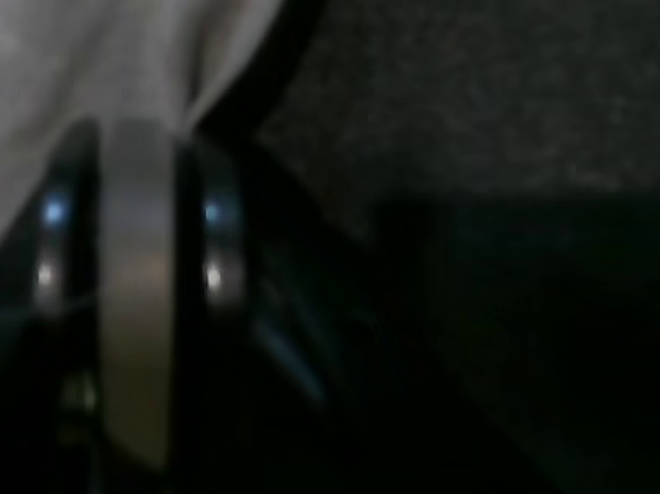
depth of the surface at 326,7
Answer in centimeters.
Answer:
11.3 cm.
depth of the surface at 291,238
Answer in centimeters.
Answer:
9.3 cm.
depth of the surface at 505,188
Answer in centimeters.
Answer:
11.5 cm.
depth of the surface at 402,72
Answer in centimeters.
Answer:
11.5 cm.
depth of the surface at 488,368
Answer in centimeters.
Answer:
11.9 cm.
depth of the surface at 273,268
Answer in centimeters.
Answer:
8.9 cm.
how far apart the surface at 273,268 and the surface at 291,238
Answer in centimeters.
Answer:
0.5 cm.
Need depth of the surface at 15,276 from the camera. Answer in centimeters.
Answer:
8.5 cm.
